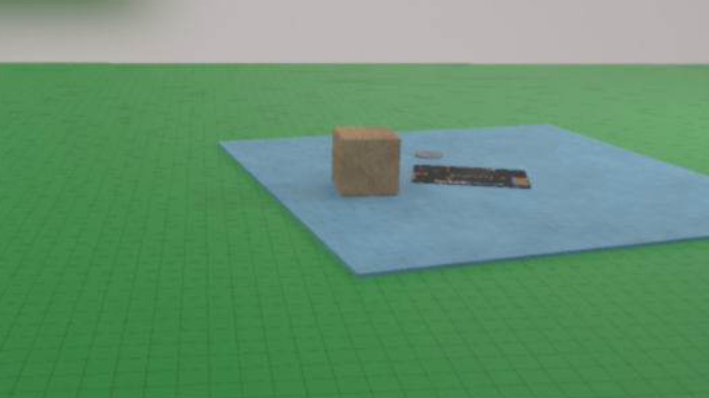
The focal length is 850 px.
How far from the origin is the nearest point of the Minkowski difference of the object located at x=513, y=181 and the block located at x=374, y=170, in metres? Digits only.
0.018
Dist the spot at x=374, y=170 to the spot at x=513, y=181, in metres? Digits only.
0.116
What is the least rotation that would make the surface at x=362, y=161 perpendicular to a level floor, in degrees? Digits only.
0
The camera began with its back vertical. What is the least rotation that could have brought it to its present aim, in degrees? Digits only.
16
